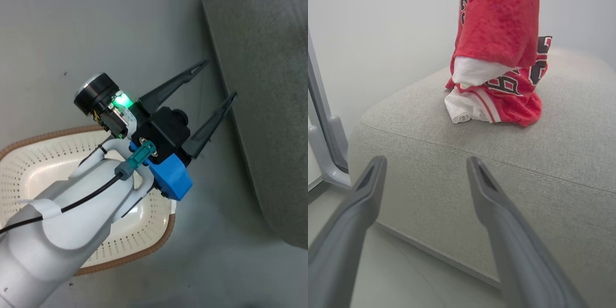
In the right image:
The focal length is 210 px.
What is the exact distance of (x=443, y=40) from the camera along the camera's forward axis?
1185 mm

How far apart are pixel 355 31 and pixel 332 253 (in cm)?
73.5

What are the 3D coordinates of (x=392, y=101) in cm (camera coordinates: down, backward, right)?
(-10.9, -41.7, -14.3)

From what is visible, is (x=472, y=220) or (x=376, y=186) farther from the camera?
(x=472, y=220)

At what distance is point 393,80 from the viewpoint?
84.1cm

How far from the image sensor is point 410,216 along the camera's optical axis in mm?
378

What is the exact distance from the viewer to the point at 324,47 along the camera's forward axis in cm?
51.1

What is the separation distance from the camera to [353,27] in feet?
1.92

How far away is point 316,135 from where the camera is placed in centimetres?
55.1

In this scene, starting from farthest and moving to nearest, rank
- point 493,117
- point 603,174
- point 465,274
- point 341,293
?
point 465,274, point 493,117, point 603,174, point 341,293

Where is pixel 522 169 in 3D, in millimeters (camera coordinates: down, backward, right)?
(19, -281, 77)

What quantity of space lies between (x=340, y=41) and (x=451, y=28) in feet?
2.80

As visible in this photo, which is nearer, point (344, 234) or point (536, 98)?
point (344, 234)

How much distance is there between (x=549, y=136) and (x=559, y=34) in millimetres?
1077

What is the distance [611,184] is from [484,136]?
0.522 ft

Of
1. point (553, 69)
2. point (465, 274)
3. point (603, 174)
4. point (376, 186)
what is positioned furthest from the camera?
point (553, 69)

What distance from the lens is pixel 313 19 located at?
462 millimetres

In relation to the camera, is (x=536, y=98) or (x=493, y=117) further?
(x=536, y=98)

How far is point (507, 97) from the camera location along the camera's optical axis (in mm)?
314

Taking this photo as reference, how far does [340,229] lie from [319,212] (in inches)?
26.61

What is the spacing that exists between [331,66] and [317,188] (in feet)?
1.35

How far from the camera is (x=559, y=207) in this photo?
10.48 inches

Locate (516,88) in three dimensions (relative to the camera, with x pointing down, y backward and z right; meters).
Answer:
(-0.099, -0.325, 0.081)
